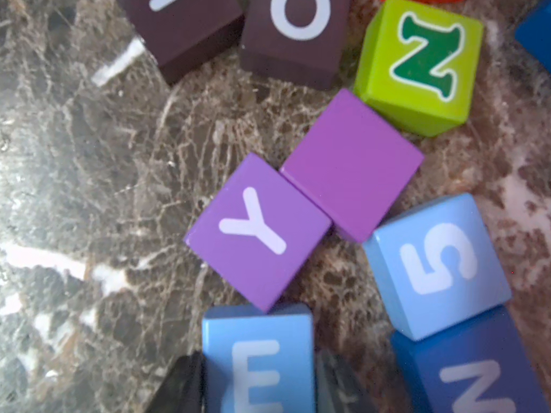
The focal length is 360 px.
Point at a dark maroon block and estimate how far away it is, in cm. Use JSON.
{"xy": [296, 27], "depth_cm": 10.4}
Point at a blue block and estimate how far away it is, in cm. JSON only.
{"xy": [431, 254], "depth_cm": 9.8}
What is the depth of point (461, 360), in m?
0.10
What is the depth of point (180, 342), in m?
0.11
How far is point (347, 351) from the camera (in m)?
0.11
